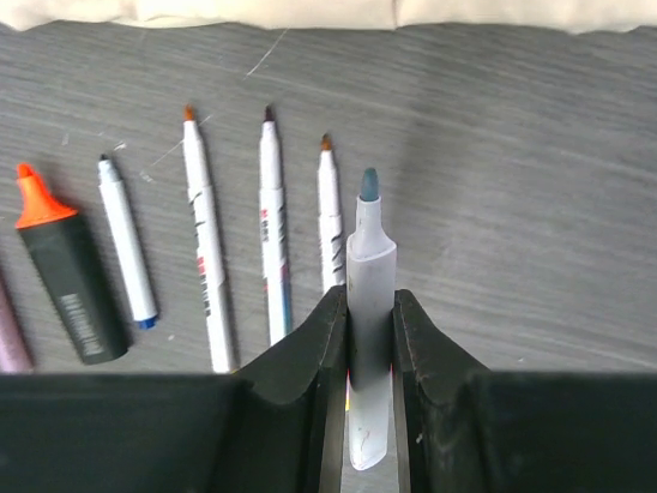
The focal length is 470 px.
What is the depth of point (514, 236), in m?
0.222
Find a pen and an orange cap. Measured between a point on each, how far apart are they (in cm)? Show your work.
Pen: pixel (110, 182), depth ~ 21.3 cm
Orange cap: pixel (43, 209), depth ~ 20.9 cm
Gap in the image plane ~ 3.1 cm
Depth gap = 21.3 - 20.9 = 0.4 cm
Straight-line distance = sqrt(gap in the image plane**2 + depth gap**2) = sqrt(3.1**2 + 0.4**2) = 3.1 cm
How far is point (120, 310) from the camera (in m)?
0.235
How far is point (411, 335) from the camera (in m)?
0.101
